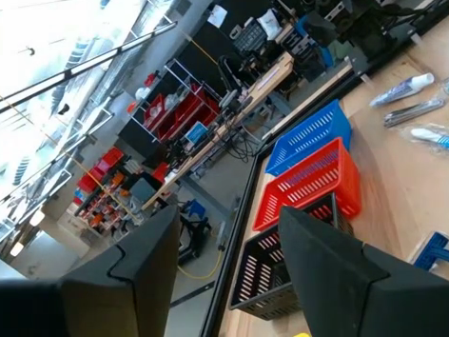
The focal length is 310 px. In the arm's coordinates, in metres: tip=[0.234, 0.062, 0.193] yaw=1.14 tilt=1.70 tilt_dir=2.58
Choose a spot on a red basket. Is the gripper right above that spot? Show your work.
Red basket: pixel (324, 174)
Where the gripper would land: below the picture
Gap right in the picture ≈ 0.085 m
Gap up in the picture ≈ 0.351 m
Picture right, in the arm's axes = (cos(yaw), sin(yaw)) = (cos(1.14), sin(1.14)) = (0.418, 0.909)
Picture up, in the arm's axes = (-sin(yaw), cos(yaw)) = (-0.909, 0.418)
Move = gap right × picture right + gap up × picture up = 0.085 × (0.418, 0.909) + 0.351 × (-0.909, 0.418) = (-0.284, 0.224) m
New position = tip + move = (0.234, 0.062) + (-0.284, 0.224) = (-0.050, 0.286) m
Length of the move = √((-0.284)² + 0.224²) = 0.362 m
Lined up (within 0.02 m)? 0.362 ≥ 0.02, so no
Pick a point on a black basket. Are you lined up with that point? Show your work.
Black basket: pixel (264, 298)
Where the gripper would land: below the picture
Gap right in the picture ≈ -0.074 m
Gap up in the picture ≈ 0.201 m
Picture right, in the arm's axes = (cos(yaw), sin(yaw)) = (cos(1.14), sin(1.14)) = (0.418, 0.909)
Picture up, in the arm's axes = (-sin(yaw), cos(yaw)) = (-0.909, 0.418)
Move = gap right × picture right + gap up × picture up = -0.074 × (0.418, 0.909) + 0.201 × (-0.909, 0.418) = (-0.214, 0.017) m
New position = tip + move = (0.234, 0.062) + (-0.214, 0.017) = (0.020, 0.079) m
Length of the move = √((-0.214)² + 0.017²) = 0.215 m
Lined up (within 0.02 m)? 0.215 ≥ 0.02, so no
